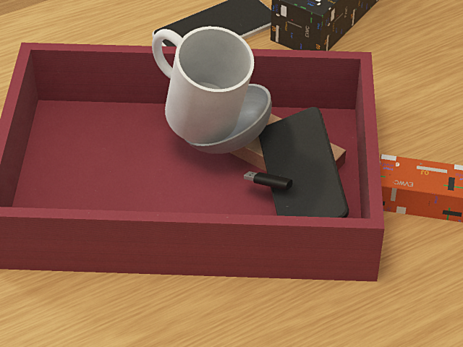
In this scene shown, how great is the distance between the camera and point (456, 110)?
1.283m

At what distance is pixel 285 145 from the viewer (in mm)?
1186

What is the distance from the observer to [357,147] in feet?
4.039

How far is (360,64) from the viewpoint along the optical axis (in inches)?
48.29

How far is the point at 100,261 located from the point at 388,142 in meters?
0.350

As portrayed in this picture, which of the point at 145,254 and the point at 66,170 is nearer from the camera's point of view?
the point at 145,254

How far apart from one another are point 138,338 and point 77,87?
0.341 m

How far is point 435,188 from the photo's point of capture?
3.756 ft

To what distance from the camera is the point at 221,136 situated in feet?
3.864

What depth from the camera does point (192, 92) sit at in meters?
1.106

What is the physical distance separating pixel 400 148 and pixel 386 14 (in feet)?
0.789

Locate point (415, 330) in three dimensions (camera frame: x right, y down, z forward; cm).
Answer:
(17.1, 14.5, 106.3)

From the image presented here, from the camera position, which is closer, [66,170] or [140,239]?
[140,239]

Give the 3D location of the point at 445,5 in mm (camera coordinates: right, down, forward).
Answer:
(266, -209, 1425)

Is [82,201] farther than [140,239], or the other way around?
[82,201]

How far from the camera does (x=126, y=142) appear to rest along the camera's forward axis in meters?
1.240

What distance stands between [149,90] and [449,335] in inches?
17.14
